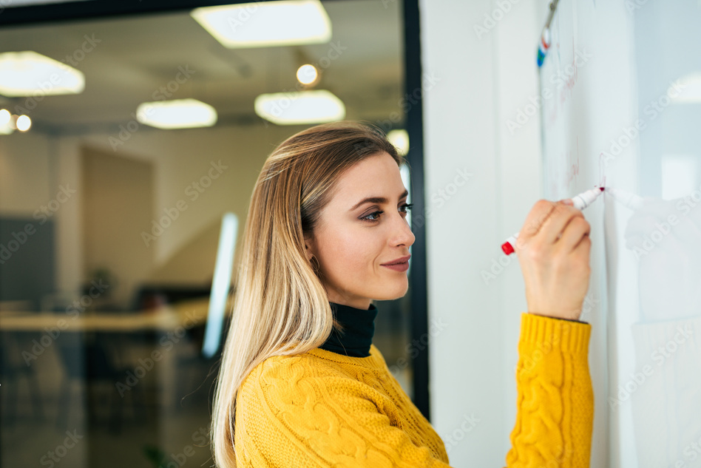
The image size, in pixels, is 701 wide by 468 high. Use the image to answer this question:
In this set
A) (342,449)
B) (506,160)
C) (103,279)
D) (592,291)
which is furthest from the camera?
(103,279)

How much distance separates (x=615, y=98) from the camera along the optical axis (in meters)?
0.71

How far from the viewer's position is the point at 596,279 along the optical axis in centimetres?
88

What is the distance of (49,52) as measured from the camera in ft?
8.05

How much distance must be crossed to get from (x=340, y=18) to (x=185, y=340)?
9.29 feet

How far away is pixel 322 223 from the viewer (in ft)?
3.40

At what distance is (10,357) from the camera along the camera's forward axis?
107 inches

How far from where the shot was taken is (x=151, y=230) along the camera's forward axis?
4.81m

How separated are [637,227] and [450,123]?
1.14 meters

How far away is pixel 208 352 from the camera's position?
160 inches

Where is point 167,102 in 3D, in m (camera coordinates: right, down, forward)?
(-1.36, -0.98, 3.68)

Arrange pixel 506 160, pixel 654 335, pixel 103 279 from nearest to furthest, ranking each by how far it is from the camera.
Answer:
pixel 654 335 < pixel 506 160 < pixel 103 279

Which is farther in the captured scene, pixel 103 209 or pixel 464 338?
pixel 103 209

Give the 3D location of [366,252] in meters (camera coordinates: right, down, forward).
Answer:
(0.03, 0.04, 1.02)

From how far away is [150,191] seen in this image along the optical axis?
4351 mm

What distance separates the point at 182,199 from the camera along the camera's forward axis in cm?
470

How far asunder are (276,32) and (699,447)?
2.69 m

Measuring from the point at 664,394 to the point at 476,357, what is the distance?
3.63 ft

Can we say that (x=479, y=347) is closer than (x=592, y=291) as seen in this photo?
No

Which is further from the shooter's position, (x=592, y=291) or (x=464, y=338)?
(x=464, y=338)

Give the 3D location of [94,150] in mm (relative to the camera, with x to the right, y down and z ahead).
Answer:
(-1996, -651, 3859)

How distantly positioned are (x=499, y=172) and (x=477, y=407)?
0.80 meters

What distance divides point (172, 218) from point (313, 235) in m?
3.80
